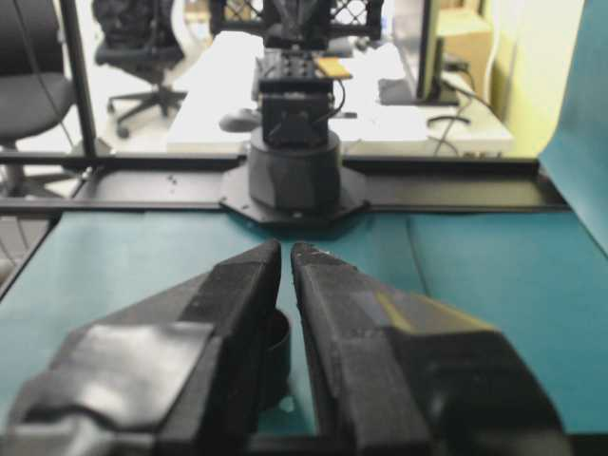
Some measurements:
1. How far does the camera sit from pixel <576, 367> (meters)? Tell me briefly.
Pixel <576, 367> is at a depth of 0.56 m.
2. Estimate the camera's range to pixel <124, 132>. (in meters) Tell me briefly.
Looking through the camera, pixel <124, 132> is about 3.16 m away.
3. the depth at pixel <151, 71> (meters)? Tell me briefly.
Pixel <151, 71> sits 3.00 m from the camera.
4. Out of pixel <75, 45> and pixel <290, 55>, which one is the farther away? Tell me briefly.
Of pixel <75, 45> and pixel <290, 55>, the more remote from the camera is pixel <75, 45>.
5. Find which of pixel <34, 99> and pixel <405, 100> lies farther from the camera. Tell me briefly.
Of pixel <34, 99> and pixel <405, 100>, the more distant from the viewpoint is pixel <34, 99>.
